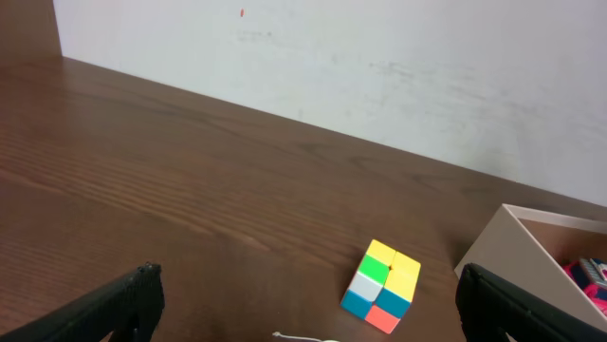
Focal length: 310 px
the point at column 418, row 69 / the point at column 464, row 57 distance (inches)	3.0
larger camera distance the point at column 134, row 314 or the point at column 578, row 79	point at column 578, row 79
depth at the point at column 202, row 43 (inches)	22.7
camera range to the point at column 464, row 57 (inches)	20.5
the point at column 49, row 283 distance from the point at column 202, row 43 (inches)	18.6
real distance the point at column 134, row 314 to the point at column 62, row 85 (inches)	23.8
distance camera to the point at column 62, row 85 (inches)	20.5
